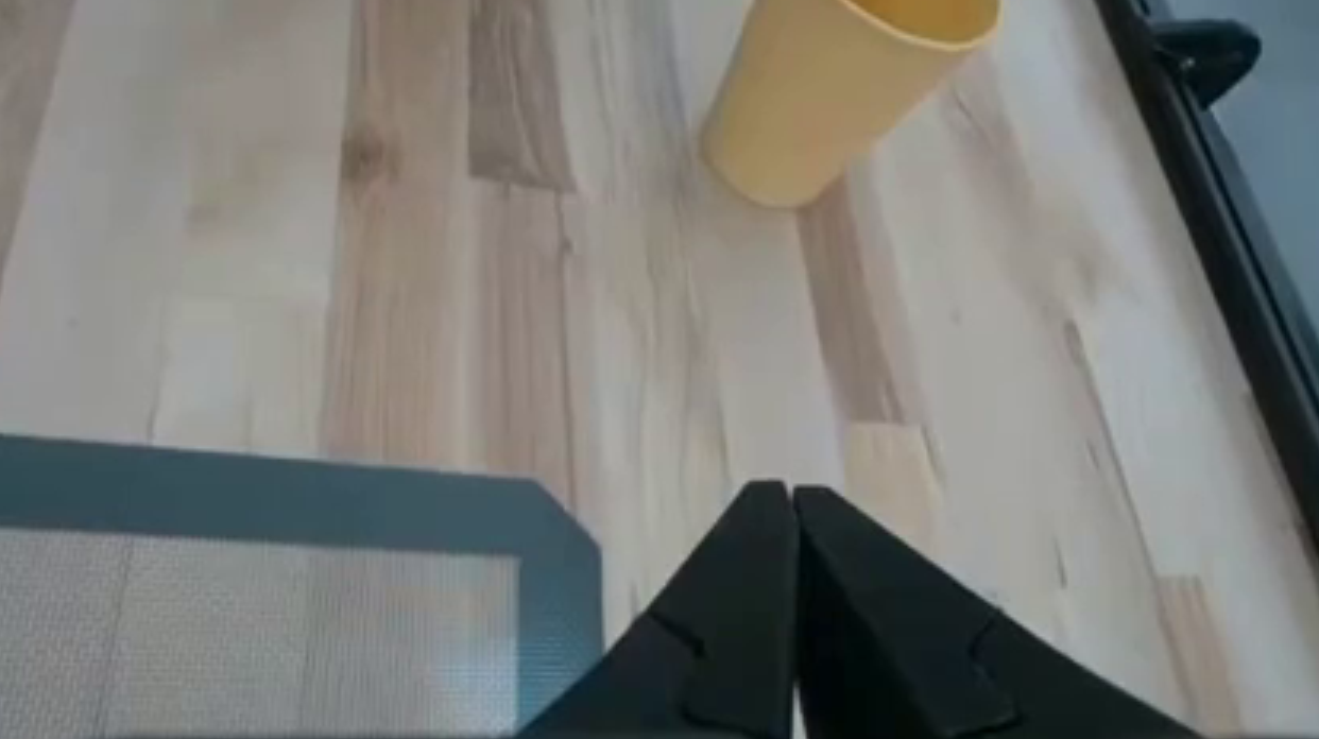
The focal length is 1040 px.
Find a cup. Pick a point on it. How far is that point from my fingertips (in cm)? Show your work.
Where the fingertips would meet: at (794, 524), depth ~ 10.9 cm
Cup: at (823, 68), depth ~ 34.4 cm
Forward = object depth - fingertip depth = 34.4 - 10.9 = 23.5 cm
Right of the fingertips ~ 3.2 cm
Down from the fingertips ~ -11.2 cm
Straight-line distance = sqrt(forward**2 + right**2 + down**2) = sqrt(23.5**2 + 3.2**2 + (-11.2)**2) = 26.2 cm
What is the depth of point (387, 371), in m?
0.32
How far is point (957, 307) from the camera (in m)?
0.43
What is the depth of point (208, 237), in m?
0.32
